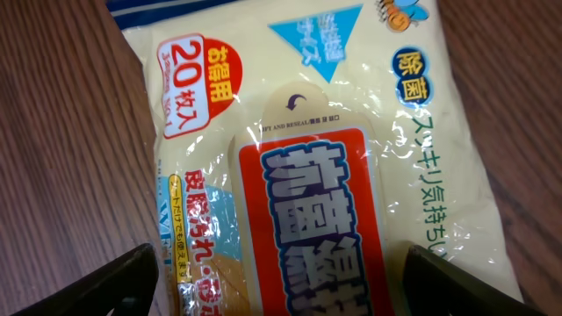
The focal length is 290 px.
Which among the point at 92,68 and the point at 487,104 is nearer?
the point at 487,104

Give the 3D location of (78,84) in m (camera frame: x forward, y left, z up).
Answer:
(0.138, 0.098, 0.035)

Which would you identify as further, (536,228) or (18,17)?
(18,17)

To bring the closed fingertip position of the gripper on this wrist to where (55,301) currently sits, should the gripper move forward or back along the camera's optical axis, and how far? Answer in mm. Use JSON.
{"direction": "back", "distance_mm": 35}

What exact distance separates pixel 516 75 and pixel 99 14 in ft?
0.633

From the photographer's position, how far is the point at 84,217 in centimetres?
12.9

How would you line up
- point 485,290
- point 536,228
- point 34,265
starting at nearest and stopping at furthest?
point 485,290 < point 536,228 < point 34,265

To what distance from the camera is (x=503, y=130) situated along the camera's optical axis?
0.368 feet

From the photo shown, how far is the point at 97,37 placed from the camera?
14.0 cm

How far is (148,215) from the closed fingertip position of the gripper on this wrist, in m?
0.065

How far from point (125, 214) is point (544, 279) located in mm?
168

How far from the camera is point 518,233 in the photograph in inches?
4.20

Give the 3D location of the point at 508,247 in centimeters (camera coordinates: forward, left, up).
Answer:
(10.6, -8.7, -3.4)

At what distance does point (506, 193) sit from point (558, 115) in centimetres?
3.7

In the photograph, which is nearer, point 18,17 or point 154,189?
point 154,189

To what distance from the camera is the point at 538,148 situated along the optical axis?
0.360ft

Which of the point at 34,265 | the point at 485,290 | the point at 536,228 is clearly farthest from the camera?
the point at 34,265

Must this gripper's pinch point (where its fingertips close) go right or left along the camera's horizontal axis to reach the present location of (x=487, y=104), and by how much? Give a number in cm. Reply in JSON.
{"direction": "right", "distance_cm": 8.5}

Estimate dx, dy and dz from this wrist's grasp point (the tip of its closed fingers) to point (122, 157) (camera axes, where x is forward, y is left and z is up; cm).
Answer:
(3.5, 7.1, 3.4)

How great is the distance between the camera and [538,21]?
0.381 feet

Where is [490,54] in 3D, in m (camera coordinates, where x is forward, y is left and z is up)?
(0.117, -0.088, 0.042)

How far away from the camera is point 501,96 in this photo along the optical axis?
0.114 meters

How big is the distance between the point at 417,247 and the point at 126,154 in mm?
124

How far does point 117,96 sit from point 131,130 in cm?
1.9

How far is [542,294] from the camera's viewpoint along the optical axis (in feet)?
0.338

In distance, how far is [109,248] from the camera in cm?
12.5
